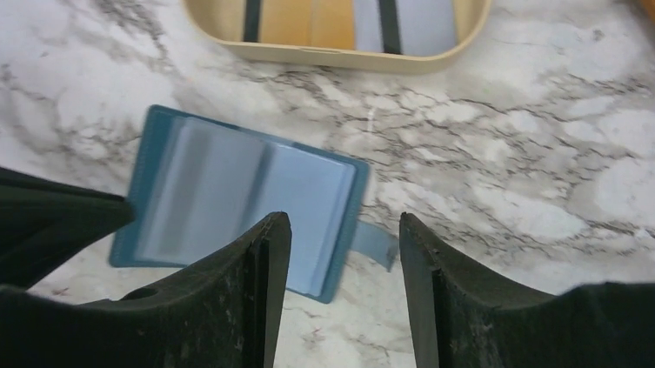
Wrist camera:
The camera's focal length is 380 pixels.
Question: Am I, at my fingertips, closer than 40 cm to the tan tray at pixel x=222, y=26?
1. No 2. Yes
Answer: 2

